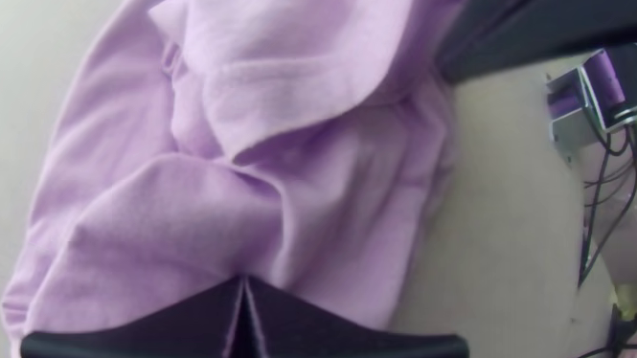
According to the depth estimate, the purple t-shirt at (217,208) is 94 mm from the camera.
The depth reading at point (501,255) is 209 mm.
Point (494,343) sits 192 mm from the camera.
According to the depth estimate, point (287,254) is 100 mm from the camera.
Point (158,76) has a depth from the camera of 120 mm.
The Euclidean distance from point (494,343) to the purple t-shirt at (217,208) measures 216 mm.
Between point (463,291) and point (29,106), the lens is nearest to point (29,106).
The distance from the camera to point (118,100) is 114 mm.
